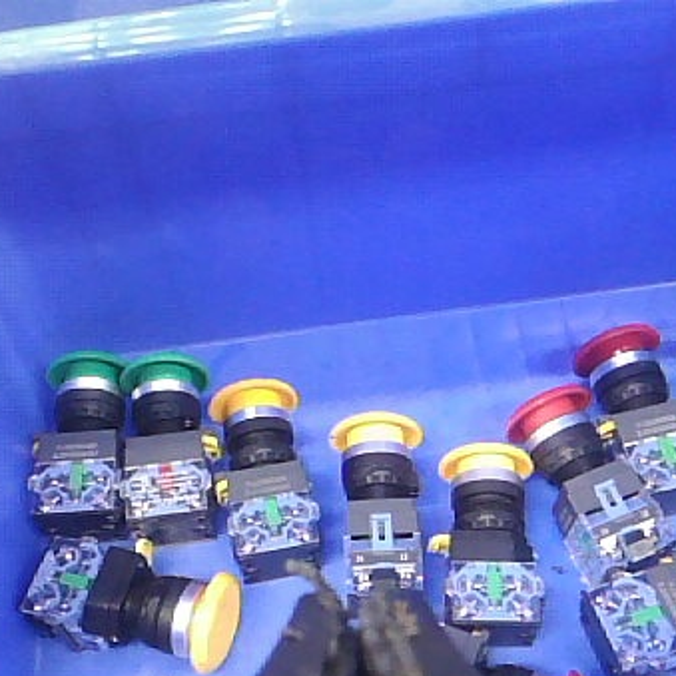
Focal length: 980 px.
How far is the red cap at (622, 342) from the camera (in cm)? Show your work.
Real size ≈ 3.5 cm
Edges: (575, 362), (657, 329)
Apparent size = √((657 - 575)² + (362 - 329)²) = 88 px
Depth = focal length × real size / apparent size = 980 × 3.5 / 88 = 39.0 cm
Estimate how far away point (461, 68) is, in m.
0.350
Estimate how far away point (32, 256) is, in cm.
39.6
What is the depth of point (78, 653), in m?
0.382
